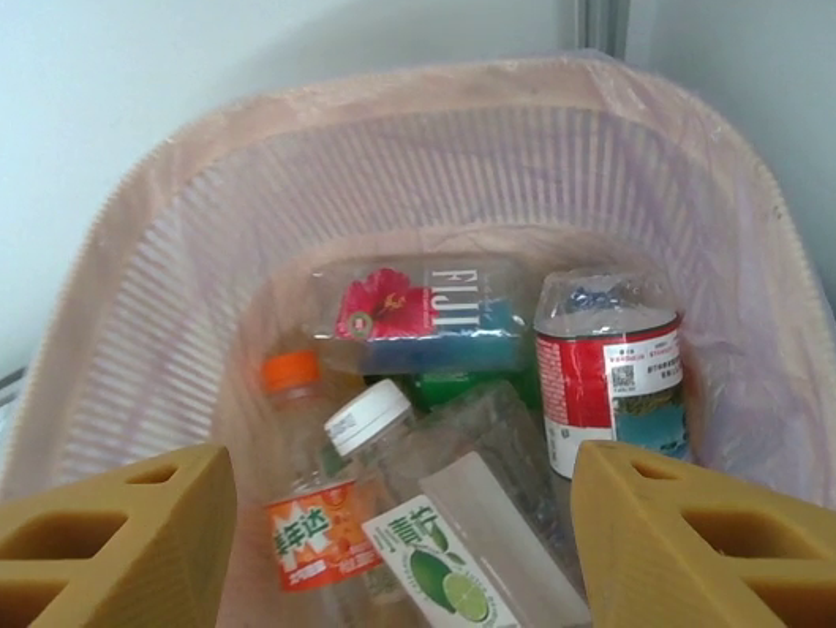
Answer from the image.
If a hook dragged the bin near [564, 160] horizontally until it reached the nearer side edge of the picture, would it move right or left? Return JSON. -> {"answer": "right"}
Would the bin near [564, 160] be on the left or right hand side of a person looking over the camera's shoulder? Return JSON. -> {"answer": "right"}
